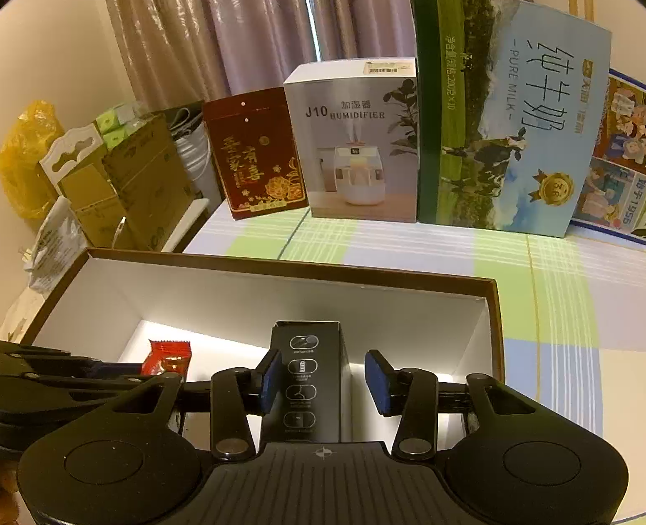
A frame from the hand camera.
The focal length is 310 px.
Euclidean distance the surface at [282, 431] to the surface at [228, 273]:
0.106 metres
camera-to-surface at [282, 431] distance:
0.145 metres
more distant of the surface at [471, 493] / the surface at [169, 64]:
the surface at [169, 64]
Distance (the surface at [471, 493], the surface at [237, 165]):
0.393 metres
closer: the surface at [66, 216] or the surface at [237, 165]:
the surface at [237, 165]
